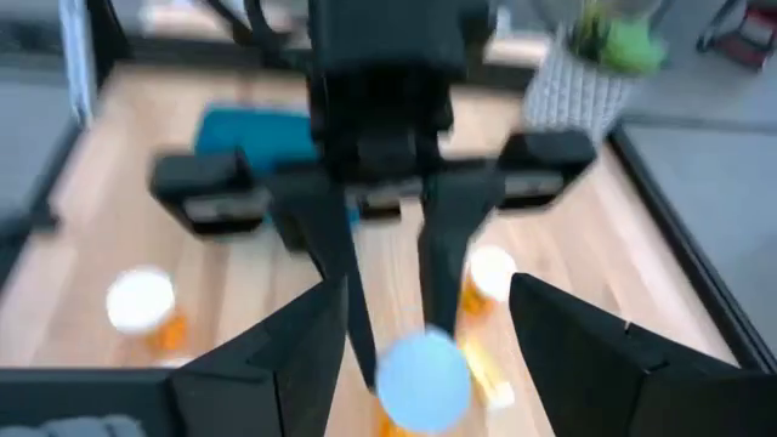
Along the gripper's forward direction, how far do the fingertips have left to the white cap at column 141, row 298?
16.0 cm
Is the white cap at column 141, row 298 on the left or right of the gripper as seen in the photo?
Left
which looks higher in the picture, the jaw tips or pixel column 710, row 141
Pixel column 710, row 141
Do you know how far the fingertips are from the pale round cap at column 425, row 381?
2.6 cm
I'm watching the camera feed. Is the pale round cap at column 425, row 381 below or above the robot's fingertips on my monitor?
Below
